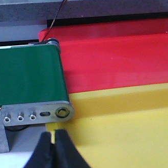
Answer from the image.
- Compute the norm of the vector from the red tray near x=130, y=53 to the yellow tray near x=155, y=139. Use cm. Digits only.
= 24.2
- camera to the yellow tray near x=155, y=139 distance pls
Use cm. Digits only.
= 32.9
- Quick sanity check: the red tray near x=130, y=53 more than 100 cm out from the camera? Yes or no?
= No
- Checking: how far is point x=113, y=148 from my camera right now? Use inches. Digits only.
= 12.4
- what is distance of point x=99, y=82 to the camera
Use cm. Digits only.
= 44.1
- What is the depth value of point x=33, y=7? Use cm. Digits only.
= 51.7
